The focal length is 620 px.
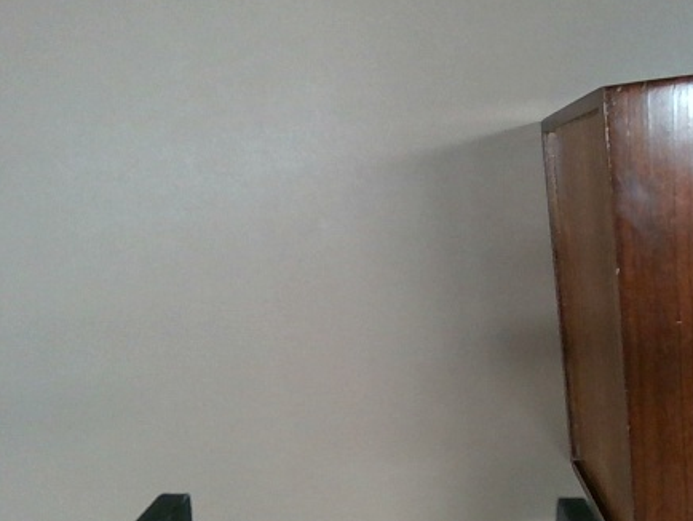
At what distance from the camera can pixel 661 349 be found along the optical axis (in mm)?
377

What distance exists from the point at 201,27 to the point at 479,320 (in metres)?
0.381

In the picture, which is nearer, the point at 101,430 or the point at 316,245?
the point at 316,245

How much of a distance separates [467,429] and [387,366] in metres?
0.104

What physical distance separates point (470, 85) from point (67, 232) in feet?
1.370

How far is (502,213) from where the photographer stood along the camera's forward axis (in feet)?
1.921

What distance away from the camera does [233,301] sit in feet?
2.067

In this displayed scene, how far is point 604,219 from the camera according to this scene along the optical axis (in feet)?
1.286

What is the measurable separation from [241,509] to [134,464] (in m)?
0.122

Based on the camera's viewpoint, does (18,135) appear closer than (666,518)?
No

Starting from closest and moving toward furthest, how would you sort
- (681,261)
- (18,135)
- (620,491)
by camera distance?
(681,261), (620,491), (18,135)

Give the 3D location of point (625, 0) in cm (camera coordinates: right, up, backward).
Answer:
(25.4, 23.7, -55.1)

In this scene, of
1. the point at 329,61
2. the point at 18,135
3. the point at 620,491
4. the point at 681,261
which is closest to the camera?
the point at 681,261

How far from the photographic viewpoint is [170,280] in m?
0.636

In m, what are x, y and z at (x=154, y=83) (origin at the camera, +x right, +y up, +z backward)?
(-0.180, 0.166, -0.615)

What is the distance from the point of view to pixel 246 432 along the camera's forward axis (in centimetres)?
64.4

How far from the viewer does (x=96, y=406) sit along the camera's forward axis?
2.170 ft

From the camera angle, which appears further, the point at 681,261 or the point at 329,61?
the point at 329,61

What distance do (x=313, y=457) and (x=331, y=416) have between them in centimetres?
5.0

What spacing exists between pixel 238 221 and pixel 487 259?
245mm

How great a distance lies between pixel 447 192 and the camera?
591 mm

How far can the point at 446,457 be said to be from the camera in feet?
2.034

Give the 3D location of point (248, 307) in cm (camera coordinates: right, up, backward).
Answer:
(-9.6, -4.8, -62.9)
